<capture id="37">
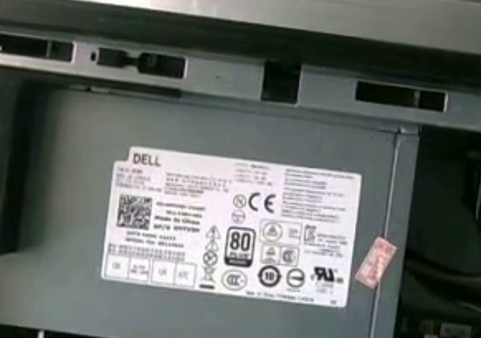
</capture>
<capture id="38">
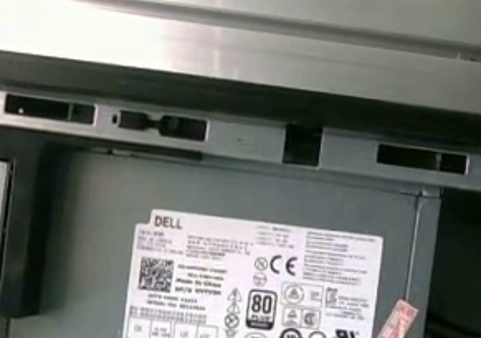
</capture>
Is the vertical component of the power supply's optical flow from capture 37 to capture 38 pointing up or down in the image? down
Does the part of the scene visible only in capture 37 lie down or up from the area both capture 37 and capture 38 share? down
